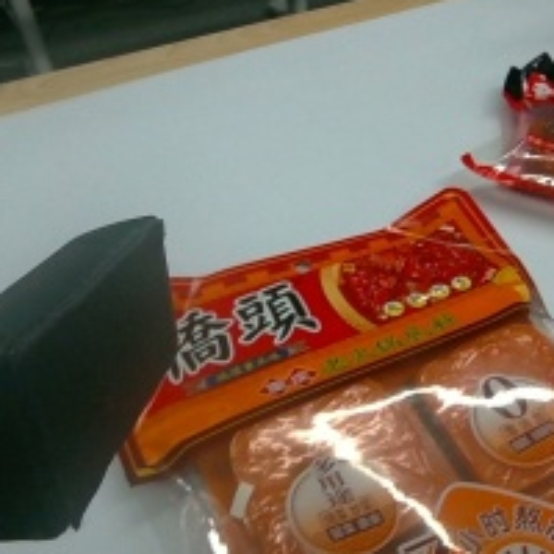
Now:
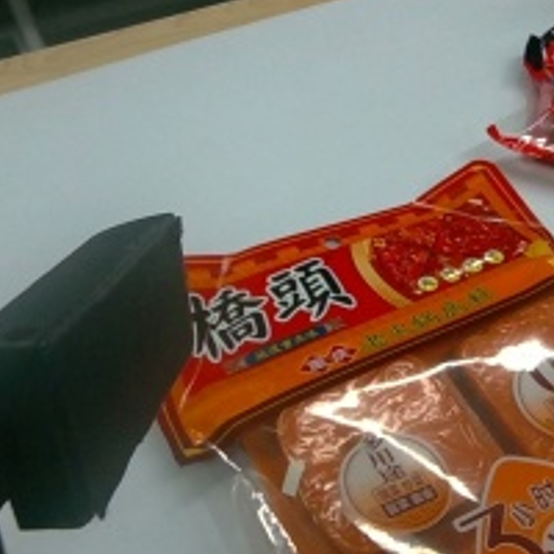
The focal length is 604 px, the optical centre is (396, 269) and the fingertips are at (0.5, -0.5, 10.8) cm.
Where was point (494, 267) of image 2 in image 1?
[461, 293]
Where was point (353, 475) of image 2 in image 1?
[300, 498]
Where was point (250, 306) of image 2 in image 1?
[215, 328]
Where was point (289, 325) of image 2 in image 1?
[252, 347]
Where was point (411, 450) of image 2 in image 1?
[362, 474]
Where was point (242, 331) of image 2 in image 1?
[205, 352]
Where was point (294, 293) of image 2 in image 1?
[259, 316]
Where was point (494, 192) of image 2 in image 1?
[466, 219]
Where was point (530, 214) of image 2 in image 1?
[500, 241]
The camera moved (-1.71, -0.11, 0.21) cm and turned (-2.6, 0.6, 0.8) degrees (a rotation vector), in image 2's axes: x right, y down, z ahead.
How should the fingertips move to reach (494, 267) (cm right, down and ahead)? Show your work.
Match in image 1: (461, 293)
Lens distortion: small
Corrected for the turn = (461, 293) rotated by (2.6, -0.6, -0.8) degrees = (455, 265)
Parallax in x = 455 - 494 = -39 px
Pixels from centre = 455 - 396 = 59 px
Depth = (focal length * move right - pixels from centre * move ahead) / parallax = (604 * (-1.71) - 59 * 0.21) / (-39) = (-1032.84 - 12.39) / (-39) = -1045.23 / (-39) = 26.8 cm
Right of the camera = (x - centre x) * depth / focal length = (494 - 396) * 26.8 / 604 = 4.3 cm
Down from the camera = (y - centre y) * depth / focal length = (267 - 269) * 26.8 / 604 = -0.1 cm
Offset = (right, down, depth) - fingertips = (4.3, -0.1, 26.8) - (0.5, -0.5, 10.8) = (3.8, 0.4, 16.0) cm
Between the fingers? no
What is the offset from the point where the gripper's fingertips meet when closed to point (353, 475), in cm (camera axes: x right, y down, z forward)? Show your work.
Match in image 1: (300, 498)
Lens distortion: small
Corrected for the turn = (300, 498) rotated by (2.6, -0.6, -0.8) degrees = (298, 469)
Parallax in x = 298 - 353 = -55 px
Pixels from centre = 298 - 396 = -98 px
Depth = (focal length * move right - pixels from centre * move ahead) / parallax = (604 * (-1.71) - (-98) * 0.21) / (-55) = (-1032.84 - (-20.58)) / (-55) = -1012.26 / (-55) = 18.4 cm
Right of the camera = (x - centre x) * depth / focal length = (353 - 396) * 18.4 / 604 = -1.3 cm
Down from the camera = (y - centre y) * depth / focal length = (475 - 269) * 18.4 / 604 = 6.3 cm
Offset = (right, down, depth) - fingertips = (-1.3, 6.3, 18.4) - (0.5, -0.5, 10.8) = (-1.8, 6.8, 7.6) cm
Between the fingers? no
